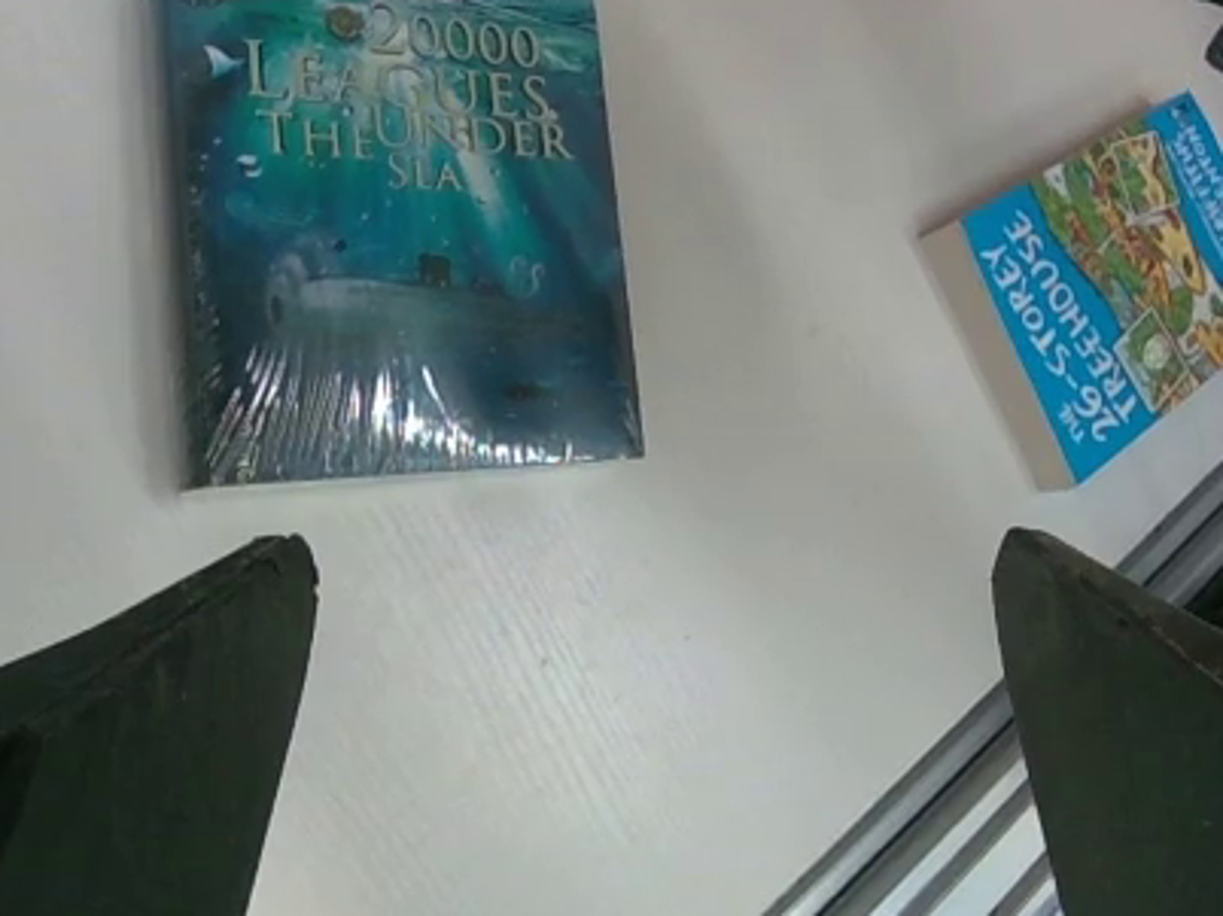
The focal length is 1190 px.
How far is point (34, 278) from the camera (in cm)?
35.6
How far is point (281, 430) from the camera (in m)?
0.359
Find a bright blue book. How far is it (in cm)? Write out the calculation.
Location: (378, 31)
Edges: (172, 151), (606, 116)
Size in pixels = √((606 − 172)² + (151 − 116)²) = 435 px
True size ≈ 15.1 cm
Depth = focal length × true size ÷ size in pixels = 1190 × 15.1 ÷ 435 = 41.3 cm
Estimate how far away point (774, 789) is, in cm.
45.2
